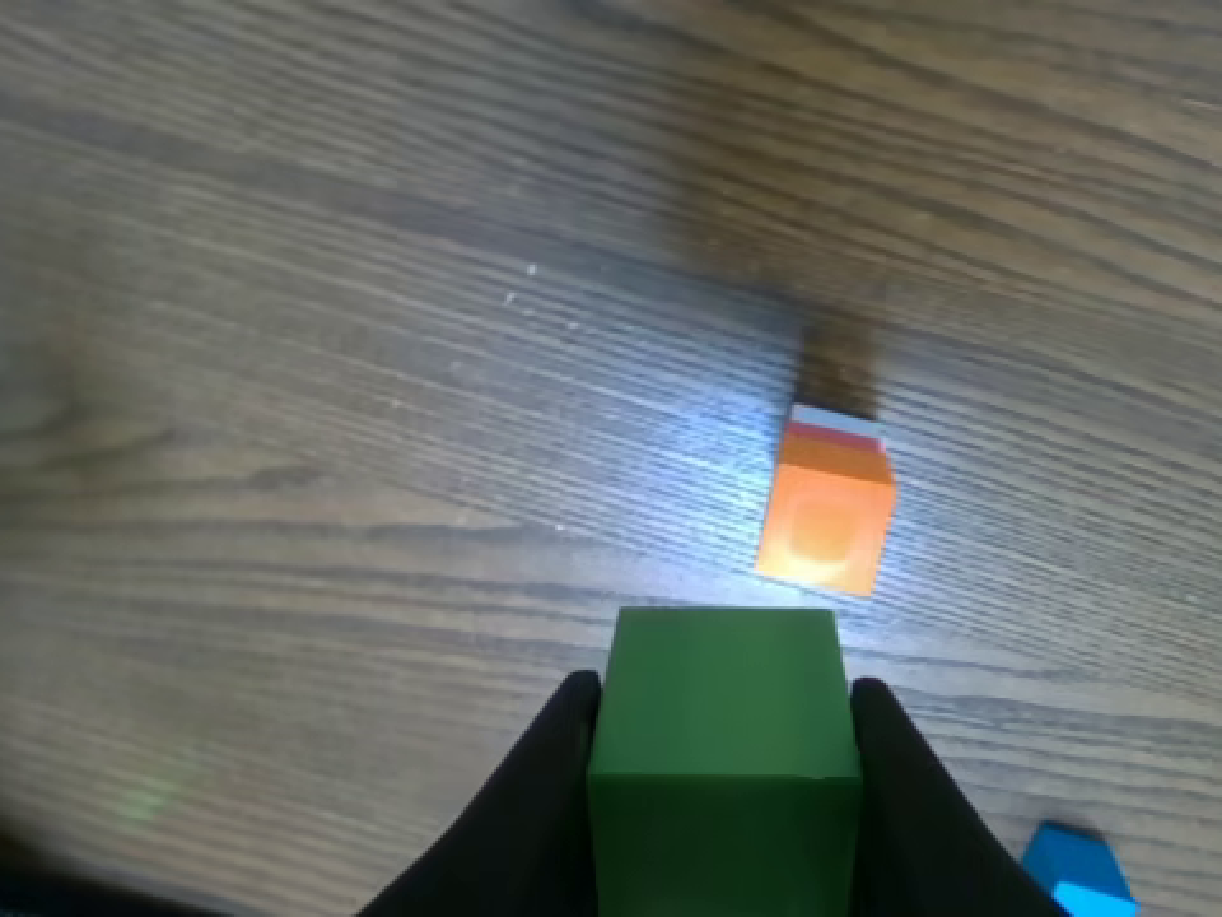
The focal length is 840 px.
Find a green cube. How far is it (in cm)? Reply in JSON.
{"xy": [726, 752], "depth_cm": 7.7}
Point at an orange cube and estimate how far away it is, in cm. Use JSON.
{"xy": [833, 495], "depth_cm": 20.4}
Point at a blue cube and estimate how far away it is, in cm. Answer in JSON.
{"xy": [1070, 864], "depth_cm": 26.6}
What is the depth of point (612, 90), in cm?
23.0
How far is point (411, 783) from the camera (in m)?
0.301
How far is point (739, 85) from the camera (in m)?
0.227
